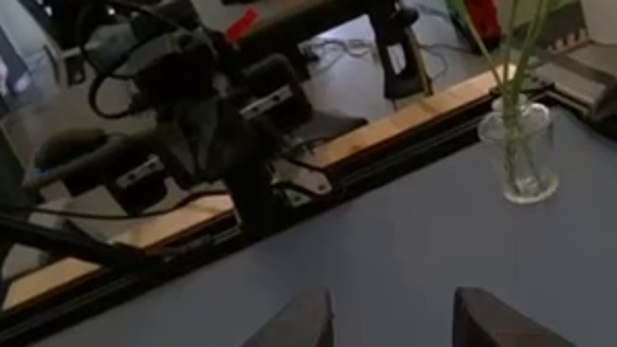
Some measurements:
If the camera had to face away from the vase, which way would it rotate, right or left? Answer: left
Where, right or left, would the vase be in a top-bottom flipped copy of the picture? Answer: right
